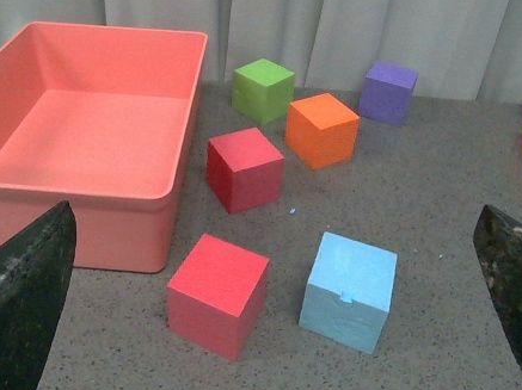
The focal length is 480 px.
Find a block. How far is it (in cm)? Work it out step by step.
Pixel: (216, 290)
Edge pixels: (193, 341), (240, 247)
Size in the image = √((240 − 193)² + (341 − 247)²) = 105 px
True size ≈ 8.0 cm
Distance from the camera = focal length × true size / size in the image = 480 × 8.0 / 105 = 36.6 cm
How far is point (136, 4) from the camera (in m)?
0.69
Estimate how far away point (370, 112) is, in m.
0.67
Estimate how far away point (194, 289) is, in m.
0.35
